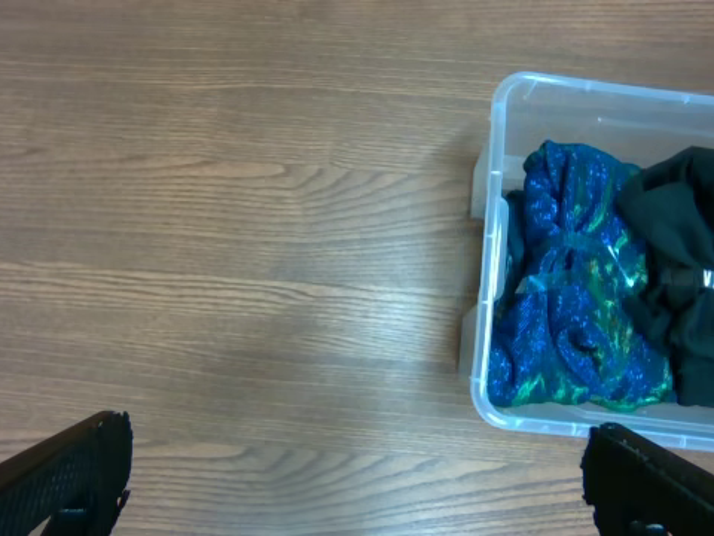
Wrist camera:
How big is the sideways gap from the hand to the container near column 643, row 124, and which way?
24.6 centimeters right
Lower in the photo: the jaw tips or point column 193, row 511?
point column 193, row 511
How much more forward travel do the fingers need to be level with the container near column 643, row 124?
36.6 centimeters
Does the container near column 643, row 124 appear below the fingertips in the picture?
no
